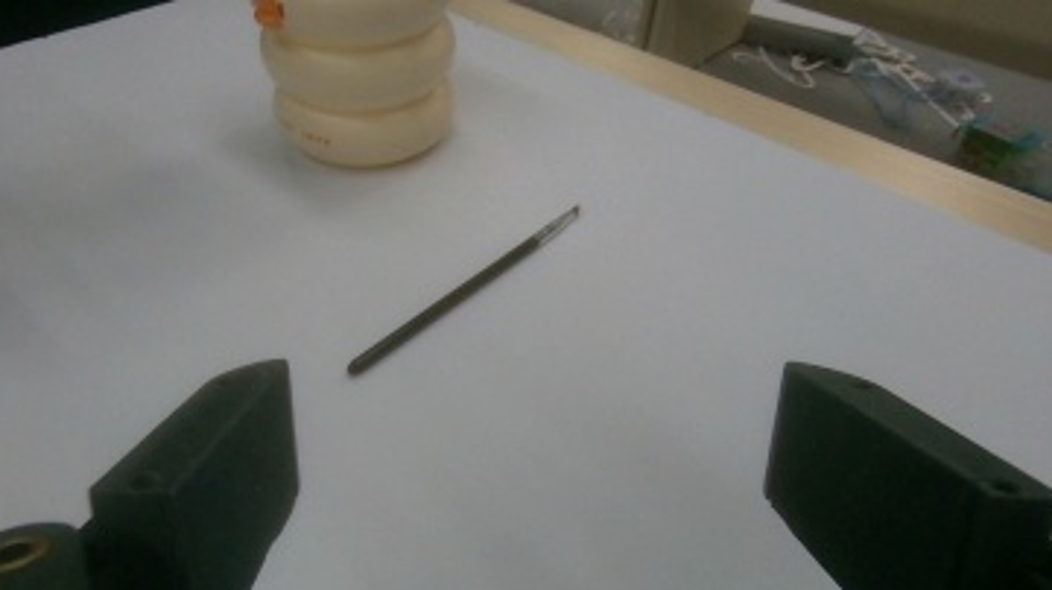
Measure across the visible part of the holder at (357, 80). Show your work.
Physical size ≈ 9.3 cm
Edges: (273, 84), (448, 84)
Size in the image = 448 - 273 = 175 px
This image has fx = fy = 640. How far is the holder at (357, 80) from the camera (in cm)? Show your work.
Depth = focal length * physical size / size in the image = 640 * 9.3 / 175 = 34.0 cm
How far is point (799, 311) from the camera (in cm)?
28.9
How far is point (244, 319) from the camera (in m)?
0.28
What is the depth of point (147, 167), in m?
0.35
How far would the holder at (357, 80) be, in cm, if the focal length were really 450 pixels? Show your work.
Depth = focal length * physical size / size in the image = 450 * 9.3 / 175 = 23.9 cm
